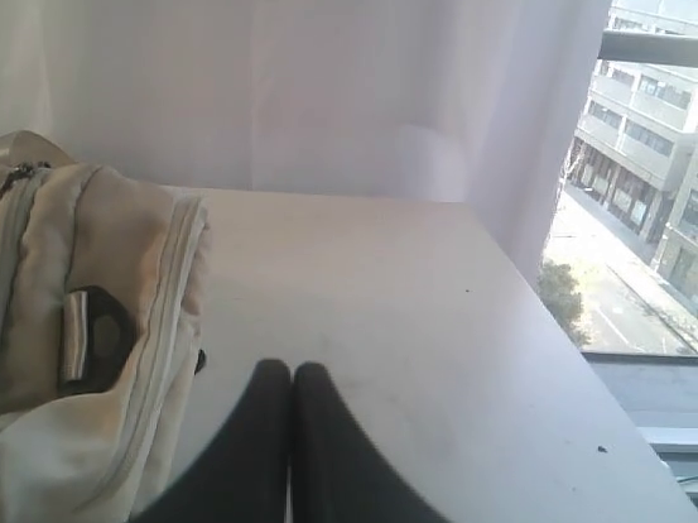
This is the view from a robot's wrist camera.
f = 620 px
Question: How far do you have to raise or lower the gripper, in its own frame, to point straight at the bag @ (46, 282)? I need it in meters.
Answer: down: 0.039

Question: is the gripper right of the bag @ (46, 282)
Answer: yep

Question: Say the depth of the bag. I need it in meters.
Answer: 0.270

